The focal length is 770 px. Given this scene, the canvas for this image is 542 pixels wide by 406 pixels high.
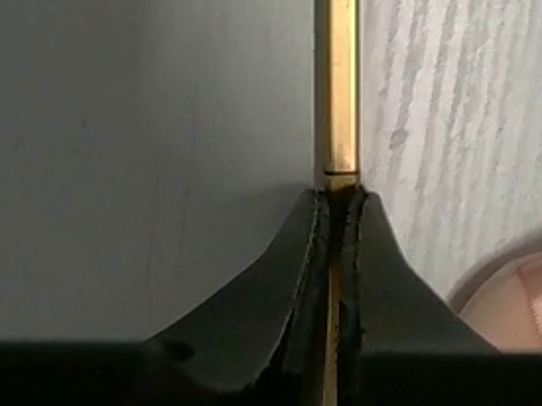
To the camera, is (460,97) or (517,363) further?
(460,97)

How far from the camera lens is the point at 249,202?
151 mm

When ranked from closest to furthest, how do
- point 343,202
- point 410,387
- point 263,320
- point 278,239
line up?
1. point 410,387
2. point 263,320
3. point 278,239
4. point 343,202

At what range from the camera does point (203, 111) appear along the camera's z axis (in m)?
0.15

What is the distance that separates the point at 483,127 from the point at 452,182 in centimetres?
1.3

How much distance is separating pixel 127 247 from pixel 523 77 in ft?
0.27

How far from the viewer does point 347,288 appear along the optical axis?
3.81 inches

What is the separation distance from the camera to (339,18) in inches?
5.56

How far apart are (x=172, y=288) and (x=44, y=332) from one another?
26mm

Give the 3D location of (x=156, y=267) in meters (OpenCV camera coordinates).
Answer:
(-0.021, 0.012, 0.155)

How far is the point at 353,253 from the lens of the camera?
0.11m

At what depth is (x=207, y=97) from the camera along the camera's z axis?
0.14 m

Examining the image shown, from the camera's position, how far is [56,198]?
0.493 feet

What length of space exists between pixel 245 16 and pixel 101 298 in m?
0.06

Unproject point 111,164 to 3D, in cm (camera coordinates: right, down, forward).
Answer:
(-2.9, -0.7, 14.9)

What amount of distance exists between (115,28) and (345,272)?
68 mm

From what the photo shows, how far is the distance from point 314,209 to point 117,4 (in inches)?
2.01

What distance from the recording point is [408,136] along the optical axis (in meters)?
0.15

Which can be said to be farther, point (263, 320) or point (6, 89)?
point (6, 89)

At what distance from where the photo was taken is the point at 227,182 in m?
0.15

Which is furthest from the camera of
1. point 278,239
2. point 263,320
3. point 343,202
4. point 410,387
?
point 343,202

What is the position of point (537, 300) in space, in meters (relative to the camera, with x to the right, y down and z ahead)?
(0.052, 0.019, 0.149)

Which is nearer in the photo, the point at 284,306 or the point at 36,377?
the point at 36,377
